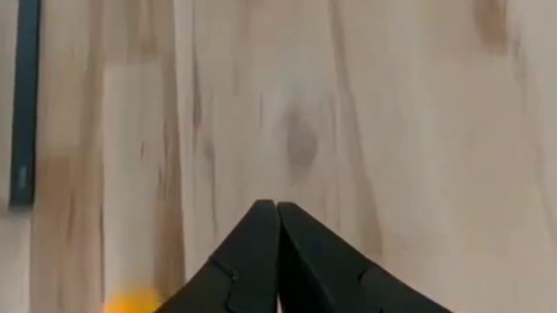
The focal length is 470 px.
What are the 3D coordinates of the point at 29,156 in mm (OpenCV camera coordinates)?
(-145, 0, 262)

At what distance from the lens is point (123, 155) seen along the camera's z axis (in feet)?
0.85

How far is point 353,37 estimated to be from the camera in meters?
0.27

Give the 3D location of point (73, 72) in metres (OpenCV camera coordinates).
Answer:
(-0.124, -0.051, 0.273)

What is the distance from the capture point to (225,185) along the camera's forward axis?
253 millimetres

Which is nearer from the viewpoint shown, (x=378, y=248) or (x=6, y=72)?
(x=378, y=248)

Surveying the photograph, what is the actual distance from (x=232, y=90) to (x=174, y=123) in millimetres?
37

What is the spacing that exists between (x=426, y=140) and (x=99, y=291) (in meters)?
0.19

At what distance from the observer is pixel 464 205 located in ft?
0.80

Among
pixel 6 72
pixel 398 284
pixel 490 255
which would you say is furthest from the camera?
pixel 6 72

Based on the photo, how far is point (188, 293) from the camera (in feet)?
0.21

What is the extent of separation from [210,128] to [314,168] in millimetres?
61

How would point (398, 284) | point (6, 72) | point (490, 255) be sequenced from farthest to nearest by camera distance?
point (6, 72) → point (490, 255) → point (398, 284)

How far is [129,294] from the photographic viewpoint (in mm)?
243

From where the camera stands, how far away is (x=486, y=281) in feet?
0.77

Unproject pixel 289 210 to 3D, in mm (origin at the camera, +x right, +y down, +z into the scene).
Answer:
(2, 12, 103)

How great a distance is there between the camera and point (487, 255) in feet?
0.78

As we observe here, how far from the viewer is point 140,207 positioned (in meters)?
0.25

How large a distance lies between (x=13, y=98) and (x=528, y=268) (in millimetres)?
294

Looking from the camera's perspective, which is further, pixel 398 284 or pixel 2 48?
pixel 2 48

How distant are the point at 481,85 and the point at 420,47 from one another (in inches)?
1.45

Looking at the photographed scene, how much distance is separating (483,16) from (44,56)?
0.834 ft
